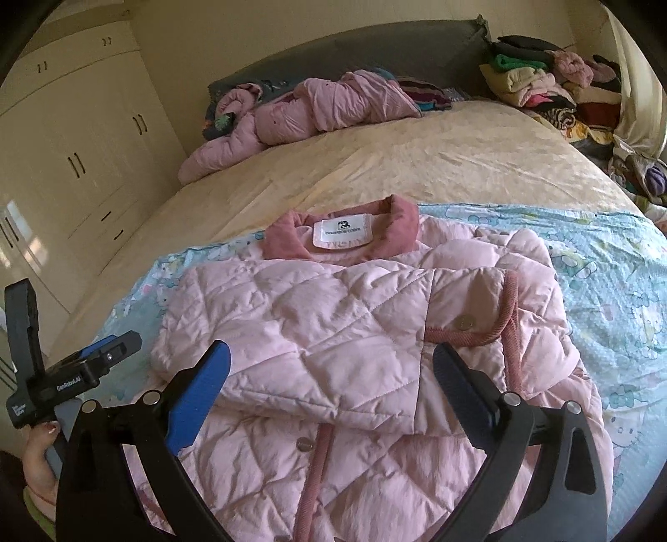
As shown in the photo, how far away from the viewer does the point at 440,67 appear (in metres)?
1.108

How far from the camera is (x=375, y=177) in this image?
558 millimetres

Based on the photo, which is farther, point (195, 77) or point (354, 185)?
point (195, 77)

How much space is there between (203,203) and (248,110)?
0.705m

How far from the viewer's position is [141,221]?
5.841 ft

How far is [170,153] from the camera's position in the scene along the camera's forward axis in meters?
2.017

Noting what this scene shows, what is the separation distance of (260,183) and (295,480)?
0.813 m

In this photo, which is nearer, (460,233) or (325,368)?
(325,368)

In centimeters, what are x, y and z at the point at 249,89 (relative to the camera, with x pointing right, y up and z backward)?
(-48.0, 107.9, -115.6)

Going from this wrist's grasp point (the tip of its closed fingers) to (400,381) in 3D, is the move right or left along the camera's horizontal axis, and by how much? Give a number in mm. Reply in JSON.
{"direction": "right", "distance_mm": 48}

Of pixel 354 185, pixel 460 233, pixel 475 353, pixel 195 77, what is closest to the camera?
pixel 475 353

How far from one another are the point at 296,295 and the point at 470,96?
65.36 inches

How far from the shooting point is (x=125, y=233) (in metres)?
1.631

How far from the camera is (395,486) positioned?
0.435 feet

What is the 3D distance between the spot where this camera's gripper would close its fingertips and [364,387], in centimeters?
6.2

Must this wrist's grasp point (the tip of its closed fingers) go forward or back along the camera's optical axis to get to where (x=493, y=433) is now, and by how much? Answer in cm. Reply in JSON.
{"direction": "back", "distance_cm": 7.5}

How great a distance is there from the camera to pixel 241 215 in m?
0.625

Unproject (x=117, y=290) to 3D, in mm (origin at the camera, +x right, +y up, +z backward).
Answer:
(-694, -54, -609)

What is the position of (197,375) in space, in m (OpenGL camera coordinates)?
(-0.051, -0.039, -0.082)

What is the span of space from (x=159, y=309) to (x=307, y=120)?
102.6 centimetres

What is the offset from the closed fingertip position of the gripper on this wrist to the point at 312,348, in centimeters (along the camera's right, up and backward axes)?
(-1.7, -2.3, -6.9)

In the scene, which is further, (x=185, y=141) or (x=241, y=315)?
(x=185, y=141)

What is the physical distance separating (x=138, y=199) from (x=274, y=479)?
96.47 inches

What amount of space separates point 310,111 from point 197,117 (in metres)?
1.664

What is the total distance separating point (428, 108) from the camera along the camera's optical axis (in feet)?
3.165

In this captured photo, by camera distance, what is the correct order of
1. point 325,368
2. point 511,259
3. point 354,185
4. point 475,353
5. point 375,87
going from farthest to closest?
point 375,87 > point 354,185 > point 511,259 > point 325,368 > point 475,353

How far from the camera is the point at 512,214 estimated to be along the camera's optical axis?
33.8 cm
